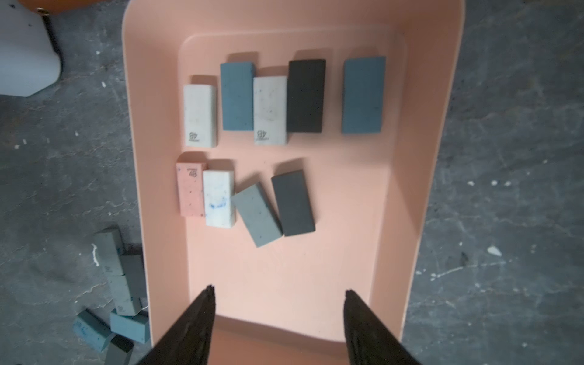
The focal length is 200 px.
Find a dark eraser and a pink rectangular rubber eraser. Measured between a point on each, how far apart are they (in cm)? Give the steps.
Dark eraser: pixel (305, 70), depth ≈ 13.8 cm
Pink rectangular rubber eraser: pixel (189, 171), depth ≈ 17.1 cm
Gap in the image plane ≈ 11.1 cm
Depth gap = 17.1 − 13.8 = 3.3 cm
Total distance = √(gap in the image plane² + depth gap²) = √(11.1² + 3.3²) = 11.6 cm
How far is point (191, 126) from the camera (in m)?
0.163
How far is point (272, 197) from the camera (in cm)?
17.0
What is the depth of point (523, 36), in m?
0.126
